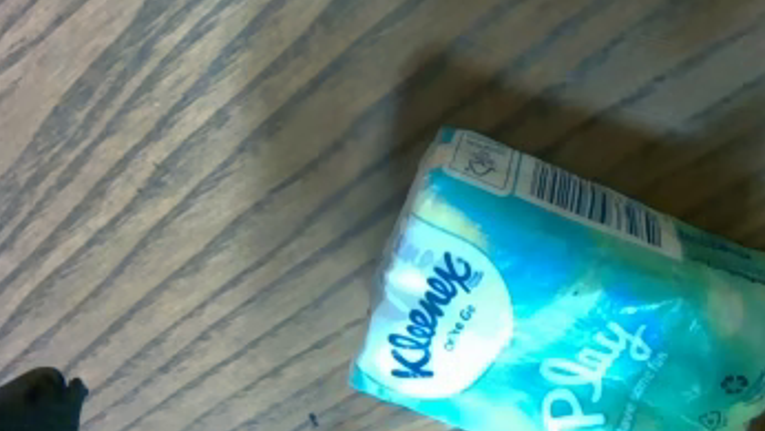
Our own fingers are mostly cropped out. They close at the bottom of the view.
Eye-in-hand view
Prompt: Exercise: find the lateral displacement from the fingertips to the mint-green crinkled plastic packet located at (584, 330). (Unit: cm) No need to be exact.
Response: About 2 centimeters right, I think.

Prompt: How far does the TCP still need to travel forward to reach the level of the mint-green crinkled plastic packet located at (584, 330)? (Unit: cm) No need to be exact.
Response: It's 3 centimeters.

